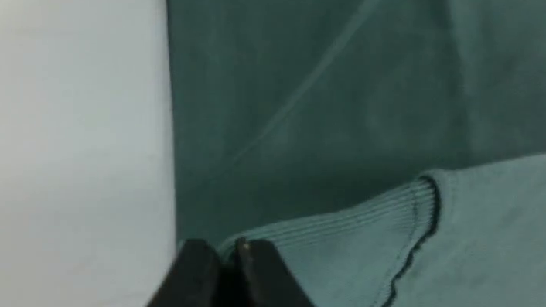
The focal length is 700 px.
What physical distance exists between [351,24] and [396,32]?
22mm

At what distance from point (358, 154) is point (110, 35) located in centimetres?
13.7

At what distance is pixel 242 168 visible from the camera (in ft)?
1.108

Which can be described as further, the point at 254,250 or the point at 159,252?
the point at 159,252

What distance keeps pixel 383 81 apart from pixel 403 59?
0.56 inches

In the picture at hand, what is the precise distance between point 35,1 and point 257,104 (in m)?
0.130

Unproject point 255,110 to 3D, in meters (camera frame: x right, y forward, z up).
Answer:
(-0.008, 0.340, 0.021)

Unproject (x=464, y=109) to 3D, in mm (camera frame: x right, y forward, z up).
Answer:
(87, 327, 20)

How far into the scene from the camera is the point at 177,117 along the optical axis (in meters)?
0.343

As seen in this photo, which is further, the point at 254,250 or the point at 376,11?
the point at 376,11

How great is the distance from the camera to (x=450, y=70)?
1.098ft

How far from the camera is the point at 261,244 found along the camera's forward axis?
0.376ft

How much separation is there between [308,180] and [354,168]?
0.073 feet

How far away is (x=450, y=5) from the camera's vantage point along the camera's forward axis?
0.342m

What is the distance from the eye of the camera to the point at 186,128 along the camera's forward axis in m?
0.342

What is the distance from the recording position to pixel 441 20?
0.341 m

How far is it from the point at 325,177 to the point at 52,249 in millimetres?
138

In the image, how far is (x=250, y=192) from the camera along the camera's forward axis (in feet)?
1.104

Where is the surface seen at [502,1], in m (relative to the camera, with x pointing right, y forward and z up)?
(0.108, 0.340, 0.072)

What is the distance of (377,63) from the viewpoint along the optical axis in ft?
1.113
